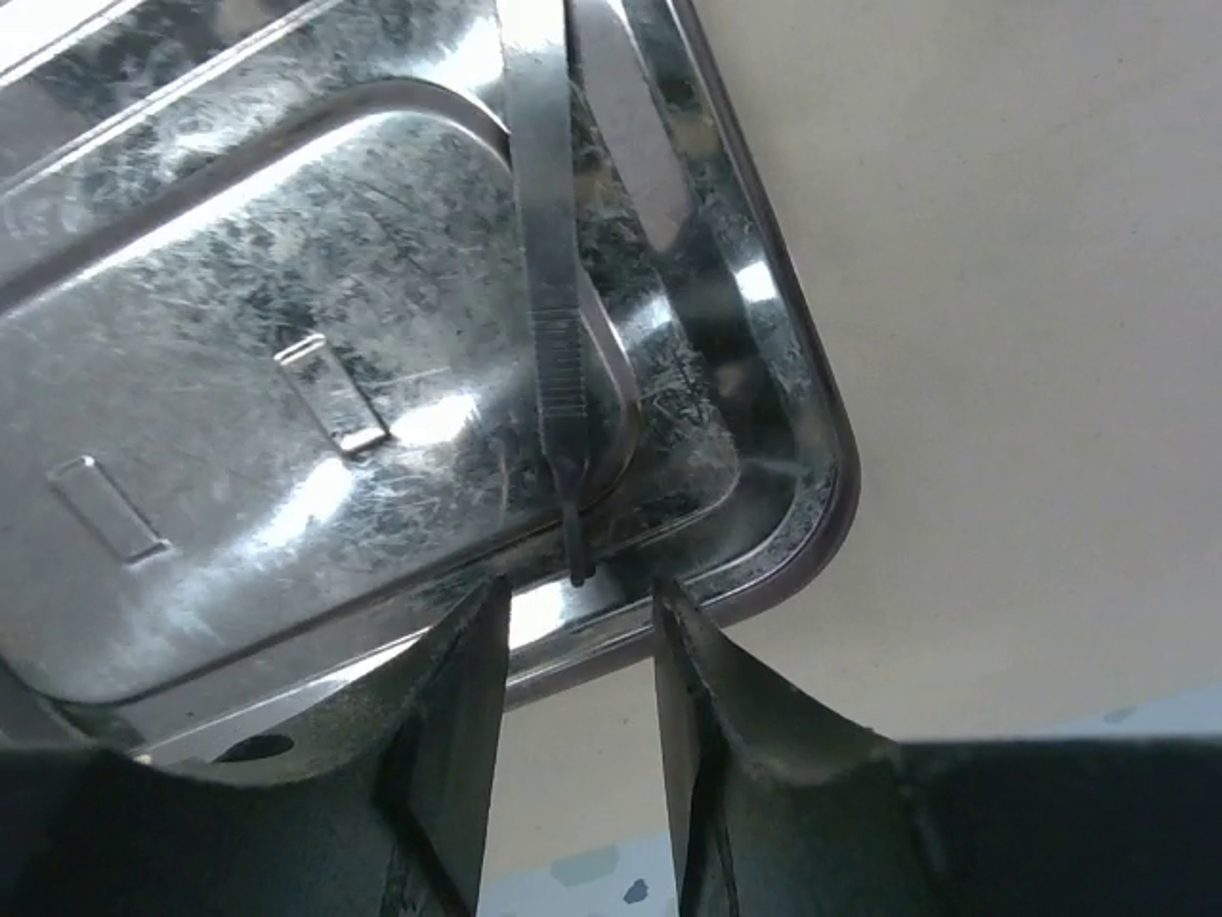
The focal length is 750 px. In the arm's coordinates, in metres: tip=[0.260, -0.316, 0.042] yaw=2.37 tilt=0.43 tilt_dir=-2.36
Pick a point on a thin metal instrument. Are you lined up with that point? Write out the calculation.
Thin metal instrument: at (562, 354)
Spot straight below the gripper: (585, 533)
Offset right in the picture ≈ -0.004 m
Offset up in the picture ≈ 0.042 m
Picture right, in the arm's axes = (cos(yaw), sin(yaw)) = (cos(2.37), sin(2.37)) = (-0.717, 0.697)
Picture up, in the arm's axes = (-sin(yaw), cos(yaw)) = (-0.697, -0.717)
Move = offset right × picture right + offset up × picture up = -0.004 × (-0.717, 0.697) + 0.042 × (-0.697, -0.717) = (-0.026, -0.033) m
Goal = tip + move = (0.260, -0.316) + (-0.026, -0.033) = (0.234, -0.349) m
Length of the move = √((-0.026)² + (-0.033)²) = 0.042 m
Lined up (within 0.02 m)? 0.042 ≥ 0.02, so no
